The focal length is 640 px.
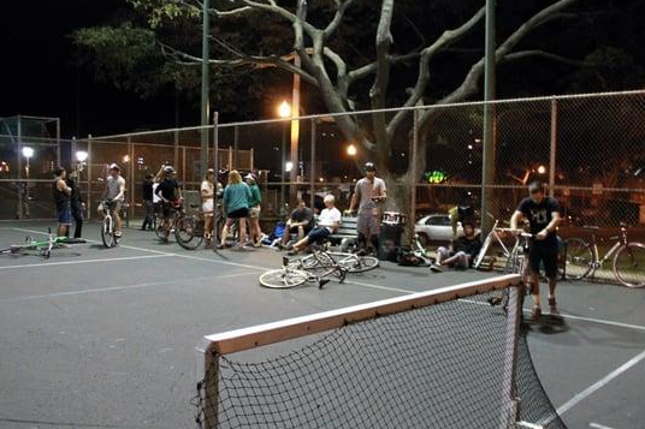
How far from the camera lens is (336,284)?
10.5m

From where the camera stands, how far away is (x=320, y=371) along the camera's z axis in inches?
223

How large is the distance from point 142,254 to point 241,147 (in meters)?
23.3

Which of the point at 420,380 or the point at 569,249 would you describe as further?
the point at 569,249

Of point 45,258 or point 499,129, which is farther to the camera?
point 499,129

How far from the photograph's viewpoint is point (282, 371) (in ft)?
18.5

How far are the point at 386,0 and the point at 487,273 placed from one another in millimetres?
8743

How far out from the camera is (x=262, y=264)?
12.9 metres

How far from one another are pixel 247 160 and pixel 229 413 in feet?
66.3

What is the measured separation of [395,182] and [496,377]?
12.5 metres

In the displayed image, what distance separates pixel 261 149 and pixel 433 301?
35.7 metres

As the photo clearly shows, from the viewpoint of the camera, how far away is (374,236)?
13.4m

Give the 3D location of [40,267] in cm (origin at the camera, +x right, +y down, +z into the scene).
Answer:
(-524, 98, 1196)

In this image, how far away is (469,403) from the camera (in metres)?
4.98

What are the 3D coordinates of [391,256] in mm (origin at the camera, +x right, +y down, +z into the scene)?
(1443, 879, 13309)

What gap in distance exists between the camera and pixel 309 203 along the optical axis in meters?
16.9

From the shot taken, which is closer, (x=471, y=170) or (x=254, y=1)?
(x=254, y=1)

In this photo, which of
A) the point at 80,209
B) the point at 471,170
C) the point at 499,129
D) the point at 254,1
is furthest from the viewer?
the point at 471,170

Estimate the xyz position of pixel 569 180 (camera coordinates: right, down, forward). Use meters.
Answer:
(12.74, -1.73, 32.73)

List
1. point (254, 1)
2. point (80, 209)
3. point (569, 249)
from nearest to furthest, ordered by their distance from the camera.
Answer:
point (569, 249)
point (80, 209)
point (254, 1)

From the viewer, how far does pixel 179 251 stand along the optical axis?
1484 cm

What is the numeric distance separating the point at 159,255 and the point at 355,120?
25.1 ft

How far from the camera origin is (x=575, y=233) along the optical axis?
928 inches
